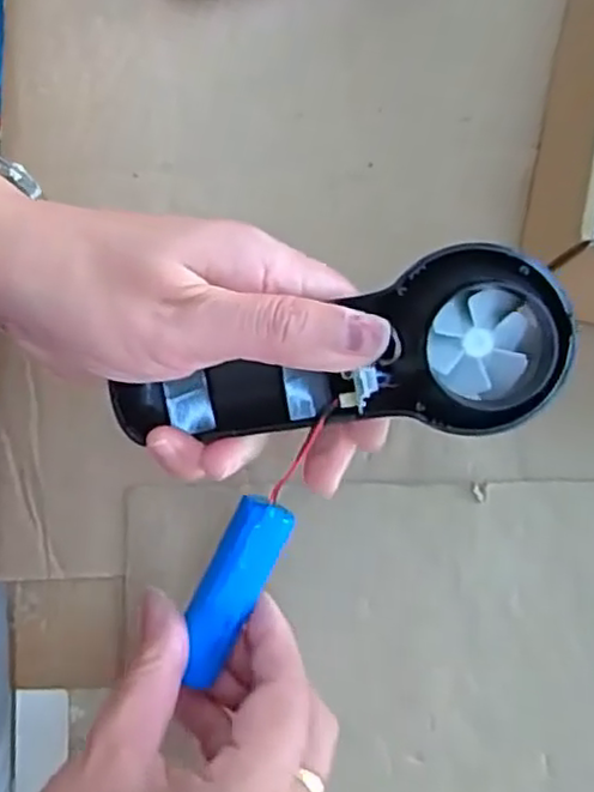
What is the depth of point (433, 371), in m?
0.254
